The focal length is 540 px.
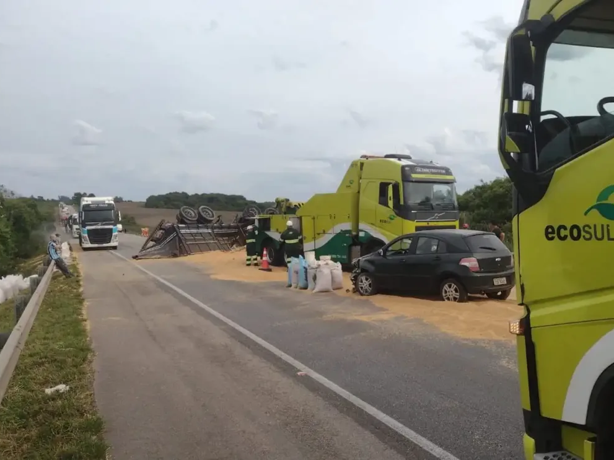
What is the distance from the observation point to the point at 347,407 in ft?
17.3

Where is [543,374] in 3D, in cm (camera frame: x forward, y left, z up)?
(279, -124, -76)

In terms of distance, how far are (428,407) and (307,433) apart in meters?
1.26

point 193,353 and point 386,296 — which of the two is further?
point 386,296

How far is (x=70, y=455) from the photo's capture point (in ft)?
14.5

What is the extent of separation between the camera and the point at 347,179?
17.7m

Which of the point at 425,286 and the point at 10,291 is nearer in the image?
the point at 425,286

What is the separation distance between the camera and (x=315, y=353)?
24.3 feet

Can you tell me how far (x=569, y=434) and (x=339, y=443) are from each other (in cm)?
214

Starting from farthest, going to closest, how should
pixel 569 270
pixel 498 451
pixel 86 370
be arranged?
pixel 86 370
pixel 498 451
pixel 569 270

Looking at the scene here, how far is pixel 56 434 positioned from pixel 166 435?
3.06 feet

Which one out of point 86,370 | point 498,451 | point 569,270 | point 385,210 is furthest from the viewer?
point 385,210

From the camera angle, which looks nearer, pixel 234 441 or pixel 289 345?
pixel 234 441

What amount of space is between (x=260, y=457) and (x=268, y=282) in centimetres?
1241

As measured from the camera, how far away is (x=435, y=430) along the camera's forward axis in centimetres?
459

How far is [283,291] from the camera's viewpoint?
14.3m

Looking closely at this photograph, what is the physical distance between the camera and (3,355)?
498 centimetres

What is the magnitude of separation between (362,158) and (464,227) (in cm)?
461

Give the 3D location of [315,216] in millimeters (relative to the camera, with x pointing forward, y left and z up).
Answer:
(19224, -317, 459)

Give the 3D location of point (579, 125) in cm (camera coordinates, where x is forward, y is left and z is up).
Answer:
(269, -138, 53)

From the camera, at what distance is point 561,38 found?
282 cm

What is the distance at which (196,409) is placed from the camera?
17.9 feet

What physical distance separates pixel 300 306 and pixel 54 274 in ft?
38.9
